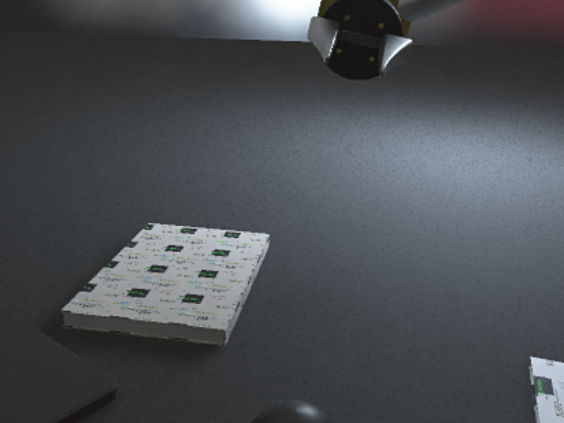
The surface at (188, 307) lies at roughly twenty-one inches from the camera.
The camera depth at the book @ (173, 285) is twenty-two inches.
The camera is separated from the surface at (549, 370) by nineteen inches.
The image puts the surface at (118, 349) at a depth of nineteen inches.
Relative to the camera, the surface at (418, 60) sits at a depth of one hundred three inches.
In this image, the depth of the surface at (195, 264) is roughly twenty-four inches.
